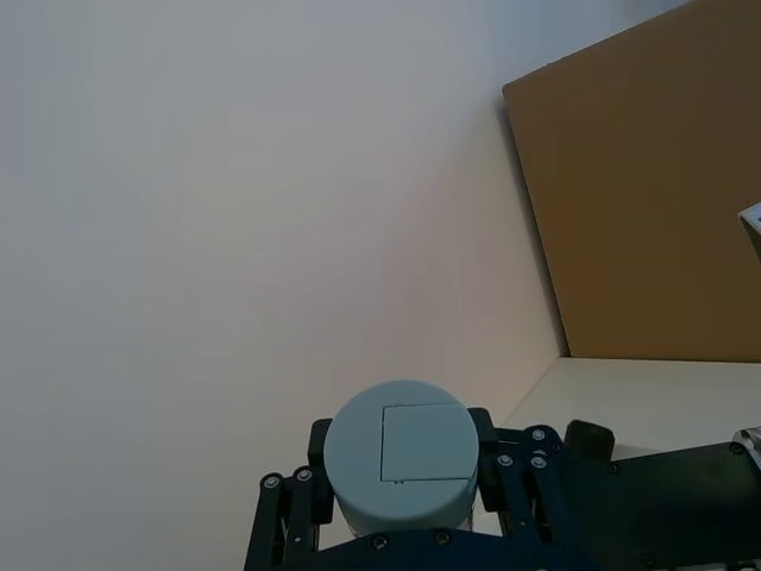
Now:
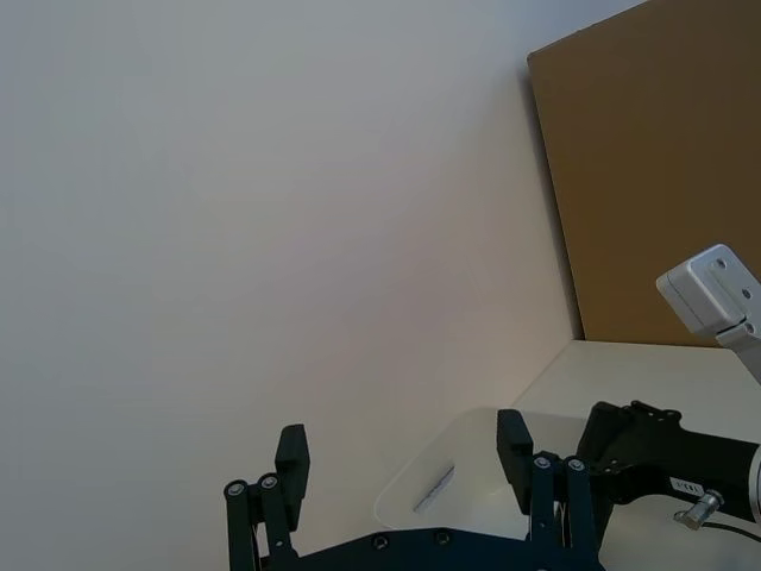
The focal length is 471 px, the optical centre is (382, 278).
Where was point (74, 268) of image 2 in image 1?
[71, 314]
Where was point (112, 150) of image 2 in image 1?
[106, 199]
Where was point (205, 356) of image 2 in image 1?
[200, 393]
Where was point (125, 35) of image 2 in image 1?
[117, 89]
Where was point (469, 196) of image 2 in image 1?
[452, 224]
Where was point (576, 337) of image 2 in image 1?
[562, 354]
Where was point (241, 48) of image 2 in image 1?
[228, 95]
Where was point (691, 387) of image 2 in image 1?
[675, 401]
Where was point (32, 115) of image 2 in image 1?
[30, 170]
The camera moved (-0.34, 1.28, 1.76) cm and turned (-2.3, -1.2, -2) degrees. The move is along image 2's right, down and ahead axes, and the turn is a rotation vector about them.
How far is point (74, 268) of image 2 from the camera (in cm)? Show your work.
In image 1: (71, 314)
Lens distortion: small
Without the rotation = (71, 314) rotated by (2.3, 1.2, 2) degrees = (85, 284)
Parallax in y = 284 - 268 = 16 px
Pixels from centre = 284 - 278 = 6 px
Depth = (focal length · move down - pixels from centre · move ahead) / parallax = (471 · 1.28 - 6 · 1.76) / 16 = (602.88 - 10.56) / 16 = 592.32 / 16 = 37.0 cm
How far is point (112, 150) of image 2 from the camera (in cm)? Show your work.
In image 1: (106, 199)
Lens distortion: small
Without the rotation = (106, 199) rotated by (2.3, 1.2, 2) degrees = (120, 171)
Parallax in y = 171 - 150 = 21 px
Pixels from centre = 171 - 278 = -107 px
Depth = (focal length · move down - pixels from centre · move ahead) / parallax = (471 · 1.28 - (-107) · 1.76) / 21 = (602.88 - (-188.32)) / 21 = 791.2 / 21 = 37.7 cm
